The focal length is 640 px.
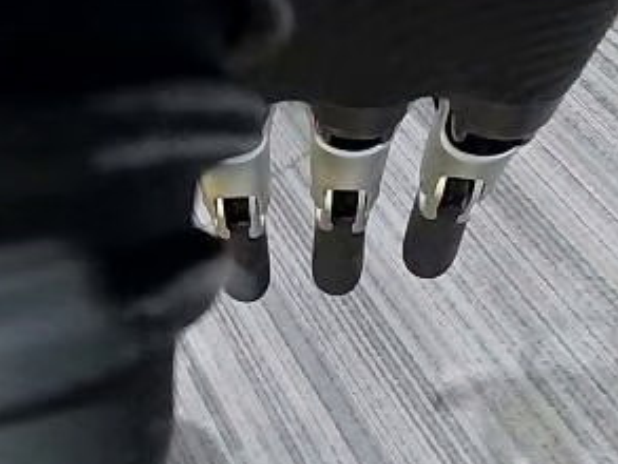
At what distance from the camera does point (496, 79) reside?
8.0cm

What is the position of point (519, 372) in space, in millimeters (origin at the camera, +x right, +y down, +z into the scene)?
(189, 126, 557)

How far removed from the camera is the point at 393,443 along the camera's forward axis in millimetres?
562

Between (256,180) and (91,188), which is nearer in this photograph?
(91,188)

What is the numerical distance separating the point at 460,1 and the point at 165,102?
0.032 metres

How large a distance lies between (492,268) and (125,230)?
0.584 metres

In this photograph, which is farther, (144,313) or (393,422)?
(393,422)

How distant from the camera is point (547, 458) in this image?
0.519 meters

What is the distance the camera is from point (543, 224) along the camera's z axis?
610 millimetres

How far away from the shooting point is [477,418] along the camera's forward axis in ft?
1.803

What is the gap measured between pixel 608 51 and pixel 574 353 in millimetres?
315

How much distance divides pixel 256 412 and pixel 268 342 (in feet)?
0.239

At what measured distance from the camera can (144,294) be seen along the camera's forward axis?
0.056 metres

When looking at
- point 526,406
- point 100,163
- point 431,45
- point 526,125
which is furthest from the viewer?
point 526,406

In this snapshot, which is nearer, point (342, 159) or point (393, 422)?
point (342, 159)

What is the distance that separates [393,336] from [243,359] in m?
0.158

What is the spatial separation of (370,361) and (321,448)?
0.312ft

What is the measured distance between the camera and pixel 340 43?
0.069m

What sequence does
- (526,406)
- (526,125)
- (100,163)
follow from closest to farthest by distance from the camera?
(100,163)
(526,125)
(526,406)

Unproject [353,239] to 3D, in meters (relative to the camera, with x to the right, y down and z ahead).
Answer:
(0.011, 0.002, 0.163)

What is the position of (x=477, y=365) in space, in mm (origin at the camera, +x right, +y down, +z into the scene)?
(154, 123, 570)

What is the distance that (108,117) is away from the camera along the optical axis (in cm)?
4.9

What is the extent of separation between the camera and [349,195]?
0.145 metres
